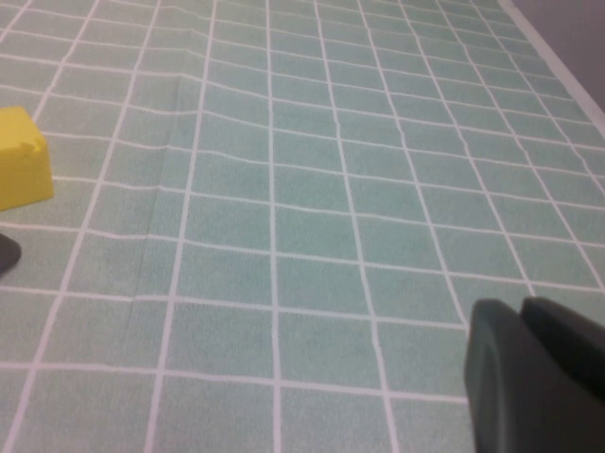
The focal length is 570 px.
Estimate the camera's range to the point at (124, 183). Use m. 0.341 meters
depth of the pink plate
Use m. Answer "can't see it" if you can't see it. can't see it
Measure how far the point at (131, 286) and the point at (179, 234) are from each other. Use m. 0.046 meters
